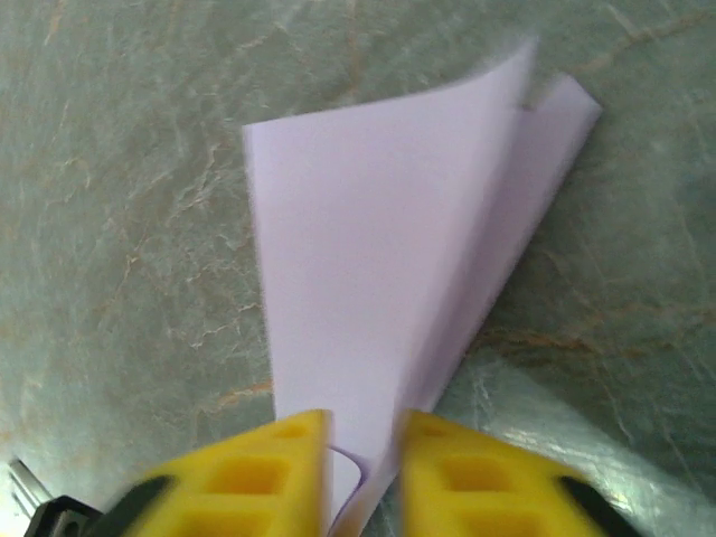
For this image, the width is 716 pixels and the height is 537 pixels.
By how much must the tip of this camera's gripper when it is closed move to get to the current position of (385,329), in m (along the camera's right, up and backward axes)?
(0.006, 0.016, -0.035)

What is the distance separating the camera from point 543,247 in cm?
9.8

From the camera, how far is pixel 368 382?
135 mm

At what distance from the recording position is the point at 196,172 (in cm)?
18.7

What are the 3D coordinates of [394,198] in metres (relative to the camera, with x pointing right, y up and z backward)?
(0.009, 0.018, -0.121)

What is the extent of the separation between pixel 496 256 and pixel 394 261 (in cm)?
3.0

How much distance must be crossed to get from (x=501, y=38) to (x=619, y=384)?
0.262 feet

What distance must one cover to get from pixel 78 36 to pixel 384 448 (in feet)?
0.913

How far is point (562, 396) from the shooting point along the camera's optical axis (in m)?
0.100

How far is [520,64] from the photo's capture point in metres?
0.096

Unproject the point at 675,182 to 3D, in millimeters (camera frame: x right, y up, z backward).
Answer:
(58, 15, -81)

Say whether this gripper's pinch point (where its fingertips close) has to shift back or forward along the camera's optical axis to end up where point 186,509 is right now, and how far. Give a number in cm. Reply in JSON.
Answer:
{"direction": "back", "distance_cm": 3.6}

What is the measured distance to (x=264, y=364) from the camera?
0.173 m

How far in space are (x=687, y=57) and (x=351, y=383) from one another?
0.377 feet

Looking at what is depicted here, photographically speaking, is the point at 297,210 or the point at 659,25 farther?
the point at 297,210

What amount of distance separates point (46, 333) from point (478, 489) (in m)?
0.424

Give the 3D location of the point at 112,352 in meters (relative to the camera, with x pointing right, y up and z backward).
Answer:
(-0.162, -0.057, -0.280)

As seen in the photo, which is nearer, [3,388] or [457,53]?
[457,53]

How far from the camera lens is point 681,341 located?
83mm

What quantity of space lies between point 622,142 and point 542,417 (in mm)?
64

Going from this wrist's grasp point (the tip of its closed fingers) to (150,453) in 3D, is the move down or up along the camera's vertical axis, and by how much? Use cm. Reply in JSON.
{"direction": "down", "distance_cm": 7.8}

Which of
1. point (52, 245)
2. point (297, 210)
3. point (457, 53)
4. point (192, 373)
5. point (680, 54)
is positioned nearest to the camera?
point (680, 54)

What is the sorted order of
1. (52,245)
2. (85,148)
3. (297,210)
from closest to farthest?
(297,210), (85,148), (52,245)

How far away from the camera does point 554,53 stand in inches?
3.59

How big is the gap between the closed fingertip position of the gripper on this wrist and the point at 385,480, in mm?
52

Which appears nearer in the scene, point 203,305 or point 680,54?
point 680,54

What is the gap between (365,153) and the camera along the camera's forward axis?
0.125m
